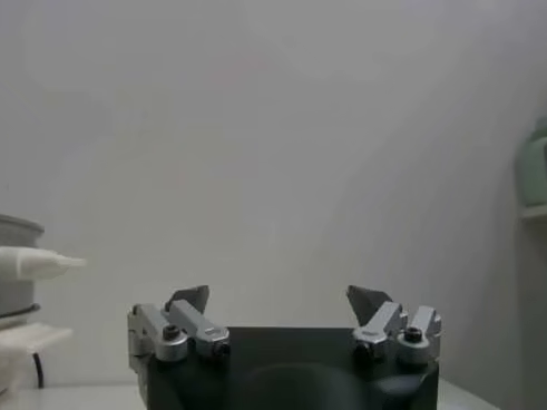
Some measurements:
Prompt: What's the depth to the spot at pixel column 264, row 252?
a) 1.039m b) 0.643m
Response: b

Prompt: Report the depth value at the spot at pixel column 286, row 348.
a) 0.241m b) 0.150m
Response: b

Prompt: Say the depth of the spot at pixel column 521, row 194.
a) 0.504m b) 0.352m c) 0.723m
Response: c

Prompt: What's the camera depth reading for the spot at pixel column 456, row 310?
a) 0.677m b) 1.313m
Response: a

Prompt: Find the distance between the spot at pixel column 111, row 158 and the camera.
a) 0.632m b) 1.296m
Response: a

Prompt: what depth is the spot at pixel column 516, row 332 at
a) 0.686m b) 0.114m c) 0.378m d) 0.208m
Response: a

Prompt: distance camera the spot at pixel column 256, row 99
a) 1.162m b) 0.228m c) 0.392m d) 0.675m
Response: d

